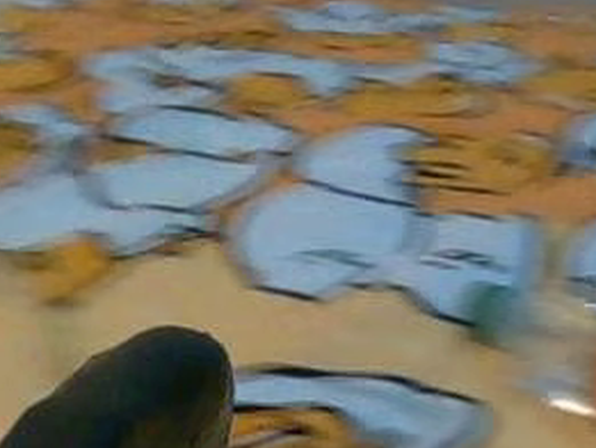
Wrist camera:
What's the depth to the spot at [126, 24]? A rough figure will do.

roughly 107 cm

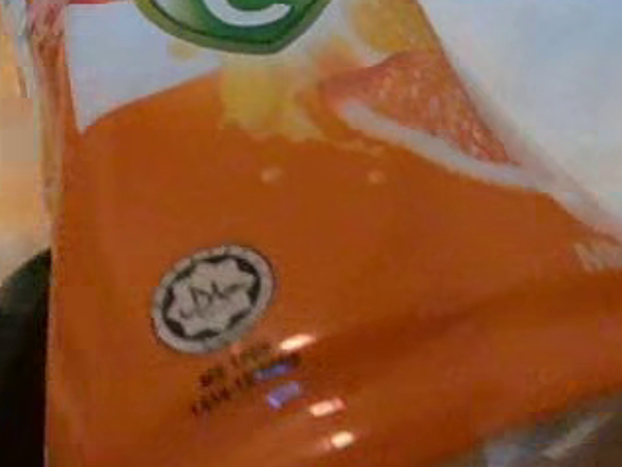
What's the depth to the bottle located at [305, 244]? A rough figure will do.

roughly 7 cm

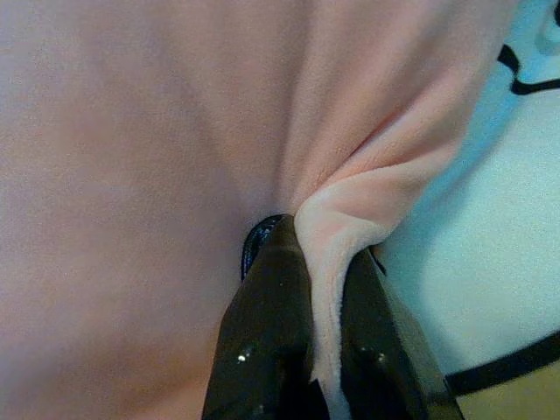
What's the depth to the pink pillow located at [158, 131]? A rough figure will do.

roughly 8 cm

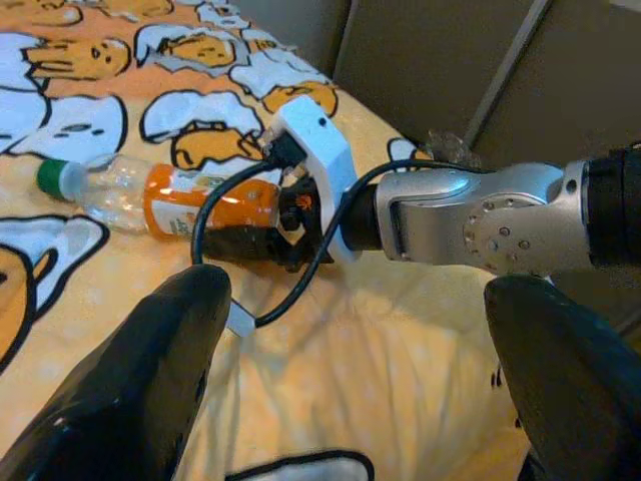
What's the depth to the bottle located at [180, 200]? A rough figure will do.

roughly 29 cm

